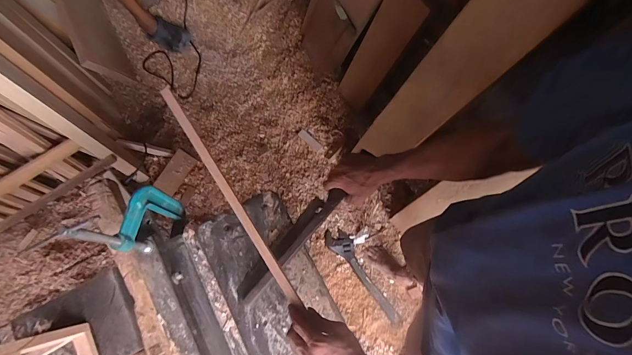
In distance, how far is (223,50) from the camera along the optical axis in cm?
155.2

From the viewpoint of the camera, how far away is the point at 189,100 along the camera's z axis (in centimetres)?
147.9

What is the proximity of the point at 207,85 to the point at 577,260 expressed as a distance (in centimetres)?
153.5

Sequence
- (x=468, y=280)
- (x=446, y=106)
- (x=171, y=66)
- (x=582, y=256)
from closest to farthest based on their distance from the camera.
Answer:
(x=582, y=256) < (x=468, y=280) < (x=446, y=106) < (x=171, y=66)

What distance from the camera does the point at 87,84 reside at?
1.302 metres

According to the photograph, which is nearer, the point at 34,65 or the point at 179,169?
the point at 34,65

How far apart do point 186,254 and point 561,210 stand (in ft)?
2.019

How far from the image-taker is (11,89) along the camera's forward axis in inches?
33.12

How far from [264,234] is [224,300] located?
0.150 m

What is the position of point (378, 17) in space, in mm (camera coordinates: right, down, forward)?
(255, -652, 1300)

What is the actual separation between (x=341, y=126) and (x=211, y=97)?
0.630 metres

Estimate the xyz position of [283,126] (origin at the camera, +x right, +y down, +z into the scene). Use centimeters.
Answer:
(-15.1, -23.5, 145.4)

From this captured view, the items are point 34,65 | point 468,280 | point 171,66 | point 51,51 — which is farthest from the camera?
point 171,66

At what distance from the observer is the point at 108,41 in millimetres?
1509

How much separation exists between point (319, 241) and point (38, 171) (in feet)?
3.747

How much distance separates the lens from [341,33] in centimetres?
132.6

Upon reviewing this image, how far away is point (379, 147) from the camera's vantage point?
3.462 feet

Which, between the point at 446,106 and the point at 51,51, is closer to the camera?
the point at 446,106

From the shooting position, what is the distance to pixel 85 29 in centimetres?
143.3

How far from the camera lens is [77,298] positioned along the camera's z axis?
1.989ft

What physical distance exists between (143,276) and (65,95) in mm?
838

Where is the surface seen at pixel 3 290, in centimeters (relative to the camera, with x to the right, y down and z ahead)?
(-123.4, 44.7, 121.6)

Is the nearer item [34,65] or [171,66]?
[34,65]
